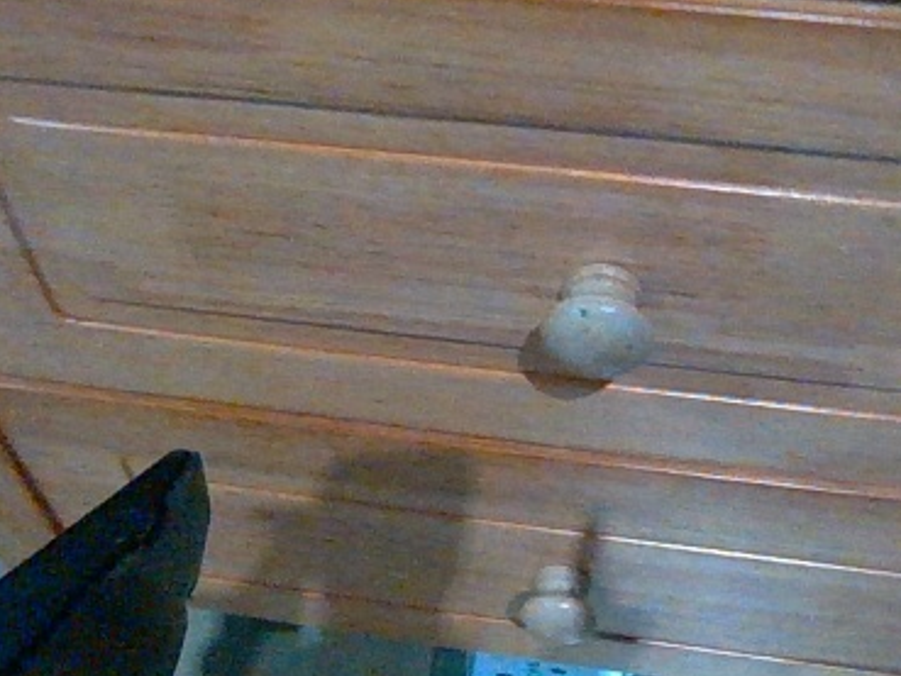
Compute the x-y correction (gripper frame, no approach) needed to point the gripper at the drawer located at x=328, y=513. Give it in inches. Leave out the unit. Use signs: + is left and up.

2.5, -5.8

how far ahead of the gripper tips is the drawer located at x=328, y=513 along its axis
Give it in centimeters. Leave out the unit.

15.5

